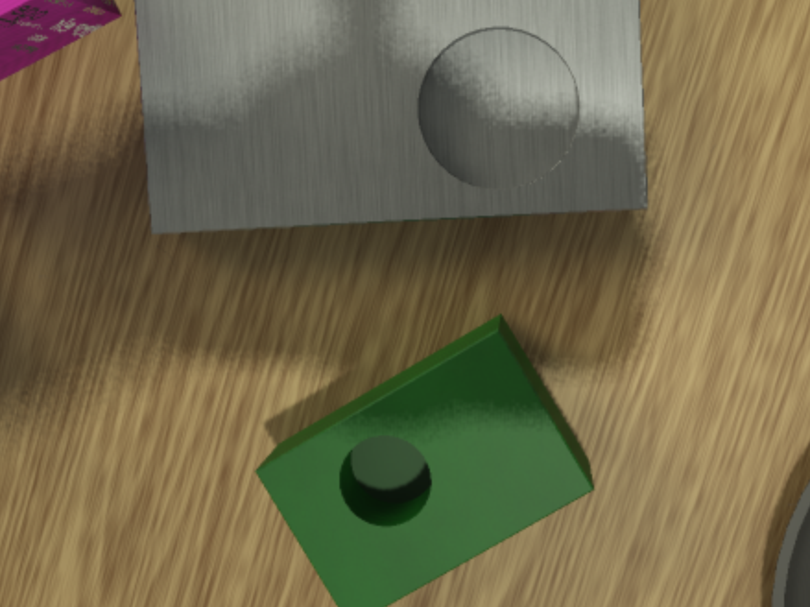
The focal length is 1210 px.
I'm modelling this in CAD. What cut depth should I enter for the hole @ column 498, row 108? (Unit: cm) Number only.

0.8

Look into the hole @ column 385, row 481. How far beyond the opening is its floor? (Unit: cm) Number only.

2.2

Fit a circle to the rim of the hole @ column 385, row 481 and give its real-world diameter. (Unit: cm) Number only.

2.5

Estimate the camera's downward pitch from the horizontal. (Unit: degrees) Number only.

81

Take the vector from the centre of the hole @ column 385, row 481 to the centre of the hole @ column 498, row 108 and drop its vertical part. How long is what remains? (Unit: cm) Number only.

10.5

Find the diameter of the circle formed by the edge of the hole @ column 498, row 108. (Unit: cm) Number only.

4.4

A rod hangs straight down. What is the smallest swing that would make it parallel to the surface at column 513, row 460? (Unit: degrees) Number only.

90

